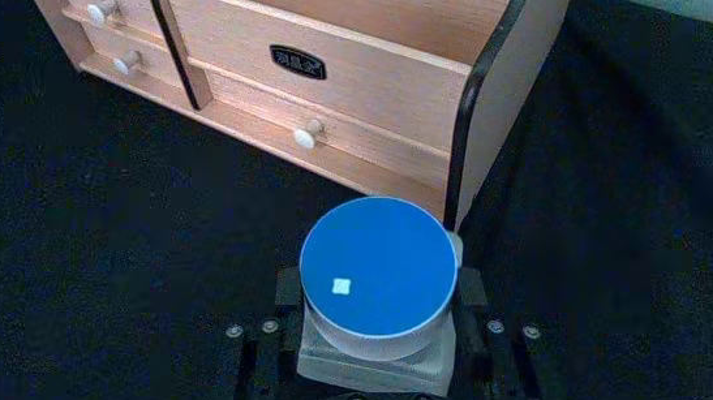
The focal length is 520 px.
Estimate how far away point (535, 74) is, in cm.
30.3
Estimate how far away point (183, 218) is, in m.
0.263
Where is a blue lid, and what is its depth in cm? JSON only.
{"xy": [377, 258], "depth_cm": 14.8}
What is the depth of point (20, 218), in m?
0.269
